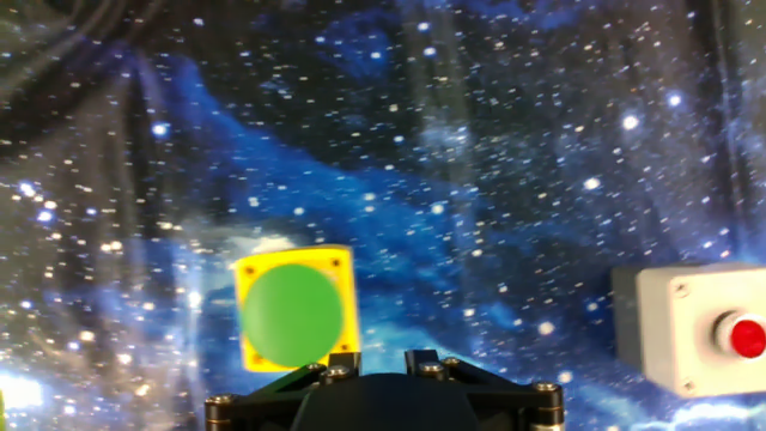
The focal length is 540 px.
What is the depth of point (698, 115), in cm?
39.8
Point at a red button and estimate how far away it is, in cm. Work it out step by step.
Pixel: (748, 333)
Edge pixels: (748, 320), (748, 357)
Span in pixels = 357 − 320 = 37 px
True span ≈ 2.3 cm
Distance = focal length × true span / span in pixels = 540 × 2.3 / 37 = 33.6 cm
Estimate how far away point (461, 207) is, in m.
0.394
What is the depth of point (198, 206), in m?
0.388
